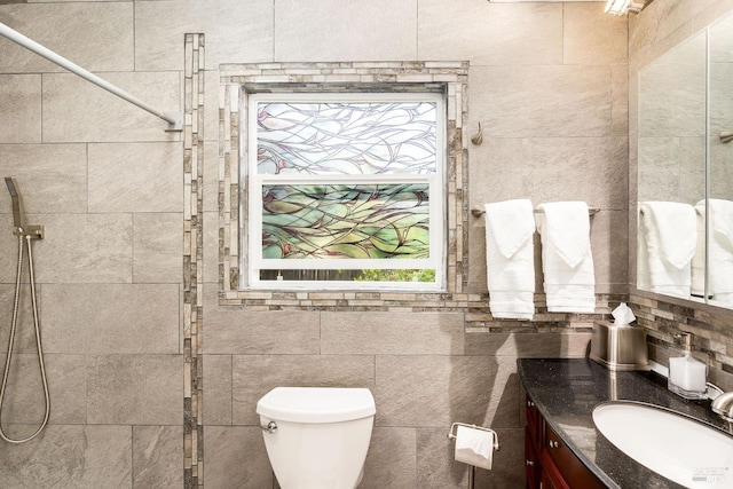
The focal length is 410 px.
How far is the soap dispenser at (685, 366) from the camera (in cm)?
122.2
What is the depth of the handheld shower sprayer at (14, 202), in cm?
172.5
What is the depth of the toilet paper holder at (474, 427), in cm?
146.5
